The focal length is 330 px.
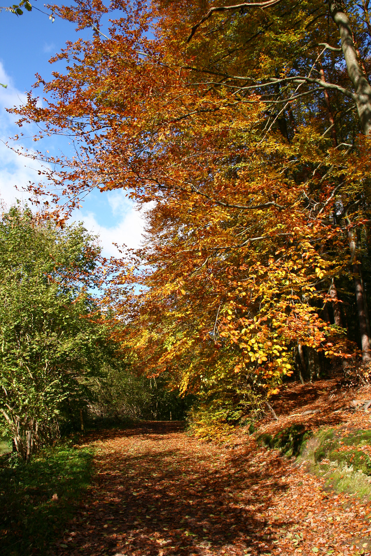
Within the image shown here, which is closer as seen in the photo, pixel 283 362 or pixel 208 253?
pixel 283 362

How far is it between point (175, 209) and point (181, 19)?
6.15m

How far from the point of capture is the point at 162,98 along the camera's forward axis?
6809 mm

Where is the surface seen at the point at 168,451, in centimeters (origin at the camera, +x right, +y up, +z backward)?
(-57, -577, -1088)

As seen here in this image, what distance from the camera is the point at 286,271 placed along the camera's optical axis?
6.03 m

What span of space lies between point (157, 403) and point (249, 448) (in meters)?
19.2

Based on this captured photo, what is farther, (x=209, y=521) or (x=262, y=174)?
(x=262, y=174)

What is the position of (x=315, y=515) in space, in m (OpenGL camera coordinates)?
(1.87, -3.42, -4.71)

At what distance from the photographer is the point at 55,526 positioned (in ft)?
15.2

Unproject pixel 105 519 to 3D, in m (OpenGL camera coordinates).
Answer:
(-1.26, -3.82, -5.18)

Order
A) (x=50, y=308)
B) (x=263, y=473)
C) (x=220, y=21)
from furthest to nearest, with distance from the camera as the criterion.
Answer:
(x=50, y=308)
(x=220, y=21)
(x=263, y=473)

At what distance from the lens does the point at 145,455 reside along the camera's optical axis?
10383 mm

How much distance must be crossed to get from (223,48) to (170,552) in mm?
10703

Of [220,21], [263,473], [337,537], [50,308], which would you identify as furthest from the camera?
[50,308]

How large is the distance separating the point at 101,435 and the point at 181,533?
11.9 metres

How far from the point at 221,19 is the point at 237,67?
1.14 m

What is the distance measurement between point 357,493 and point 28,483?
5470 mm

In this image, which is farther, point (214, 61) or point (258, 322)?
point (214, 61)

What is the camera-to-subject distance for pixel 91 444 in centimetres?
1259

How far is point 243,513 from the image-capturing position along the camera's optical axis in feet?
17.5

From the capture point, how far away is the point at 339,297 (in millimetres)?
15250

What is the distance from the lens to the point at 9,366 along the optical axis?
29.2ft

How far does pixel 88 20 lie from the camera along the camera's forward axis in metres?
8.27
